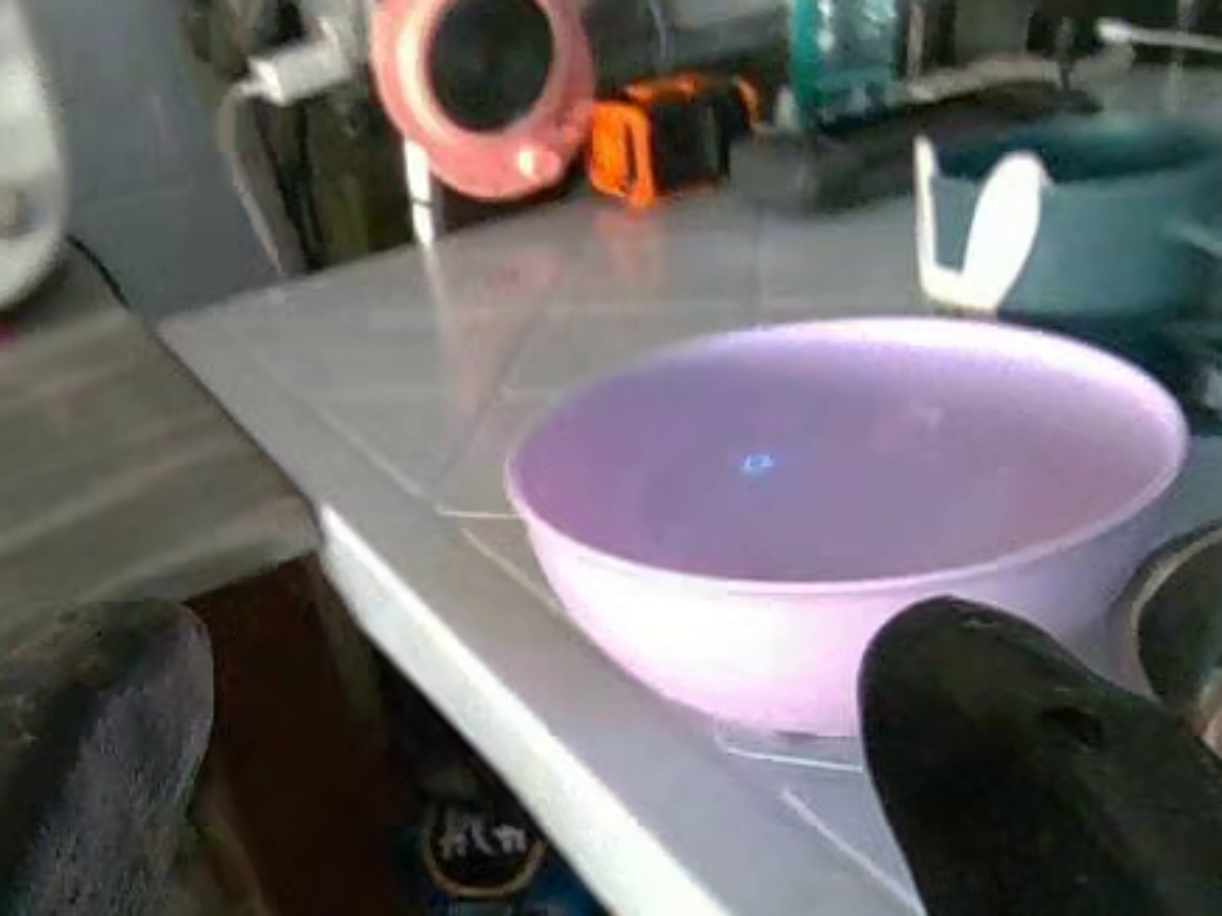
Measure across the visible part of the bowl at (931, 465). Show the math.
Real size ≈ 13.4 cm
Edge pixels: (576, 621), (1143, 374)
Apparent size = √((1143 − 576)² + (621 − 374)²) = 618 px
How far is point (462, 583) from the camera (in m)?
0.344
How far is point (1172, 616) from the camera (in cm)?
23.0
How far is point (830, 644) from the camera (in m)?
0.204
